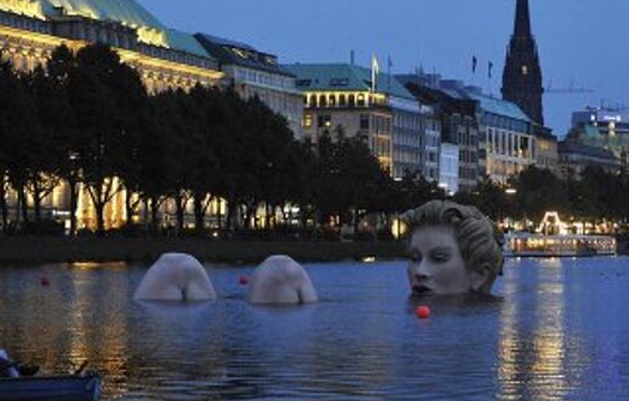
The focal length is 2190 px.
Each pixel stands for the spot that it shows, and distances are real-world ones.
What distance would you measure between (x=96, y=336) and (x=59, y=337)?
4.90ft

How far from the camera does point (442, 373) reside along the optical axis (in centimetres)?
6263

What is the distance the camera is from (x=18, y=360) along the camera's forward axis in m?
65.8

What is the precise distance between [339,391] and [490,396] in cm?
390

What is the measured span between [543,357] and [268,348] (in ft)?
29.5

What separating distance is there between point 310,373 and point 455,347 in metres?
13.1

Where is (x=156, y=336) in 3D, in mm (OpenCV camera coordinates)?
(-5587, 4822, 77715)

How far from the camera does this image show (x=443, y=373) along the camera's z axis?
62.7 meters

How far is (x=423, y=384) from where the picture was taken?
59067 millimetres

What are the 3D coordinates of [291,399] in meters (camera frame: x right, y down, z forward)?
(-0.58, 4.93, 54.45)

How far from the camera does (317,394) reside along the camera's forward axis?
5582cm

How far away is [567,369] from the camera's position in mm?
65932

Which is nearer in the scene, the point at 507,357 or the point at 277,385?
the point at 277,385

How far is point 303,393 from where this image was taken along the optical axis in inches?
2208

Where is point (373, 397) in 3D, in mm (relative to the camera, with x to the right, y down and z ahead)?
(1489, 4949, 55039)

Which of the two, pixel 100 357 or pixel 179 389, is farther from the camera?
pixel 100 357

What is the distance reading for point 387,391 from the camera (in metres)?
56.7

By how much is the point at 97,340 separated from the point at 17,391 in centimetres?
2596

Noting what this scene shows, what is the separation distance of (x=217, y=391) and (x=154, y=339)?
20.3 metres

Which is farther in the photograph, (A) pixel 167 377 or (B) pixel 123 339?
(B) pixel 123 339

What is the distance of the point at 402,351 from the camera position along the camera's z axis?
237 feet
